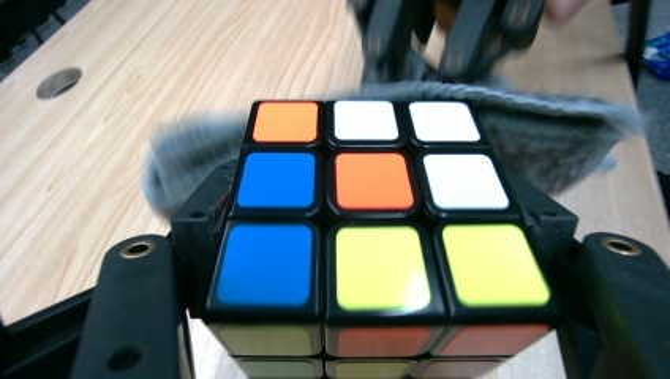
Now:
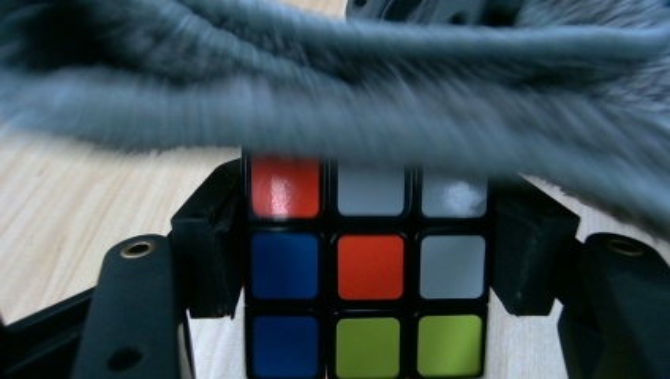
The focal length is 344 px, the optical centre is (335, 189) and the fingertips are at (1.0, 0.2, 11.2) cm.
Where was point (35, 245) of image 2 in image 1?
[44, 258]
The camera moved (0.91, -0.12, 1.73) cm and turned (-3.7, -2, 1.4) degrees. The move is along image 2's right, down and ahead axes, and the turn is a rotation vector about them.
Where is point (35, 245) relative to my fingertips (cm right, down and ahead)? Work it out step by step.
In image 1: (44, 258)
Lens distortion: small
With the camera's turn undone = (44, 258) rotated by (3.7, 2, -1.4) degrees = (68, 240)
Disparity in x = 68 - 35 = 33 px
Pixels from centre = 68 - 335 = -267 px
Depth = (focal length · move right - pixels from centre · move ahead) / disparity = (344 · 0.91 - (-267) · 1.73) / 33 = (313.04 - (-461.91)) / 33 = 774.95 / 33 = 23.5 cm
Right of the camera ≈ -20.7 cm
Down from the camera ≈ 3.8 cm
Offset = (right, down, depth) - fingertips = (-20.7, 3.8, 23.5) - (1.0, 0.2, 11.2) = (-21.7, 3.6, 12.3) cm
Between the fingers? no
